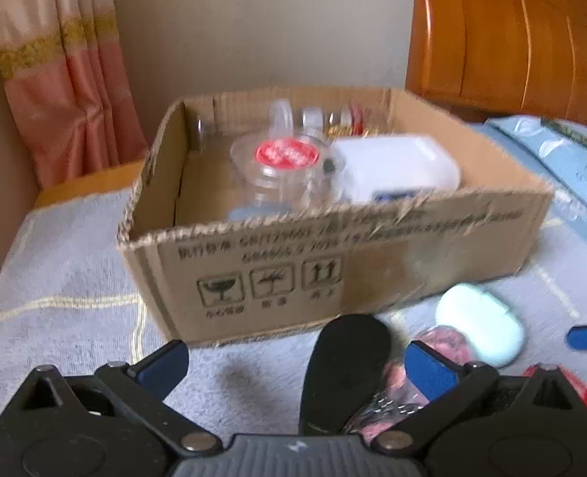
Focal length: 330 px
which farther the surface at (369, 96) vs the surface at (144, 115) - The surface at (144, 115).
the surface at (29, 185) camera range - 51.6 centimeters.
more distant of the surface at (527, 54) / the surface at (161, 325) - The surface at (527, 54).
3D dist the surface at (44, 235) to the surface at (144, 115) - 65.7 centimeters.
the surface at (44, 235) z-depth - 25.0 centimeters.
